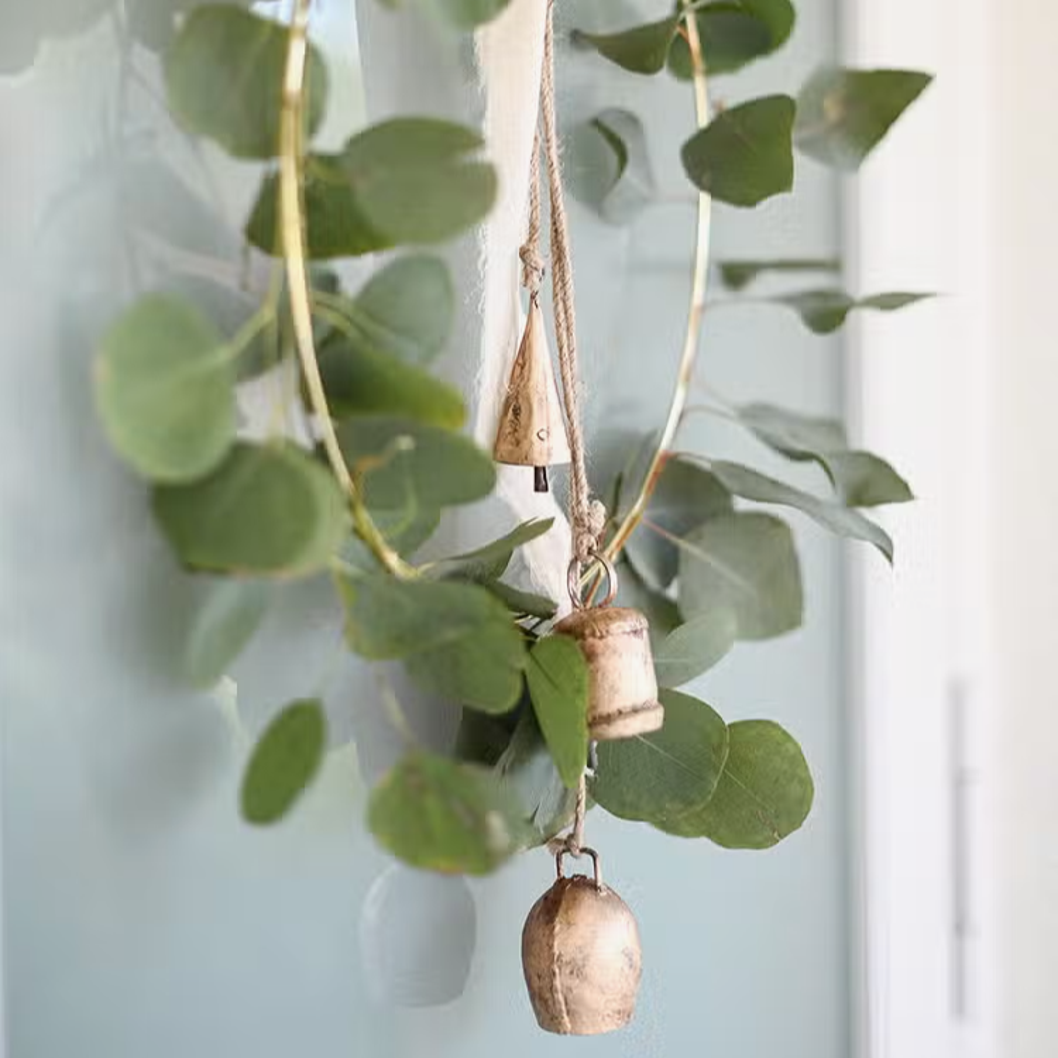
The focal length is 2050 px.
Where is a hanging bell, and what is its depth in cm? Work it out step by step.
Pixel: (532, 408)
Opposite edges: (533, 296), (535, 488)
Apparent size = √((535 - 533)² + (488 - 296)²) = 192 px
Actual size ≈ 7.8 cm
Depth = focal length · actual size / apparent size = 2050 · 7.8 / 192 = 83.3 cm
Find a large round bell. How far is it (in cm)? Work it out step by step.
Pixel: (581, 957)
Opposite edges: (583, 849), (586, 1034)
Apparent size = √((586 - 583)² + (1034 - 849)²) = 185 px
Actual size ≈ 7.1 cm
Depth = focal length · actual size / apparent size = 2050 · 7.1 / 185 = 78.7 cm
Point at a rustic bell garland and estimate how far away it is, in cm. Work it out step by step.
Pixel: (608, 639)
Opposite edges: (552, 11), (594, 1034)
Apparent size = √((594 - 552)² + (1034 - 11)²) = 1024 px
Actual size ≈ 39.5 cm
Depth = focal length · actual size / apparent size = 2050 · 39.5 / 1024 = 79.1 cm
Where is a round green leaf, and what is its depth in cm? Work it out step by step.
Pixel: (256, 514)
Opposite edges: (158, 519), (344, 509)
Apparent size = √((344 - 158)² + (519 - 509)²) = 186 px
Actual size ≈ 5.9 cm
Depth = focal length · actual size / apparent size = 2050 · 5.9 / 186 = 65.0 cm
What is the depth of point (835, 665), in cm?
103.7
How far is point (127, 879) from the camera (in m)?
0.80
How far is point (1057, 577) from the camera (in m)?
1.10
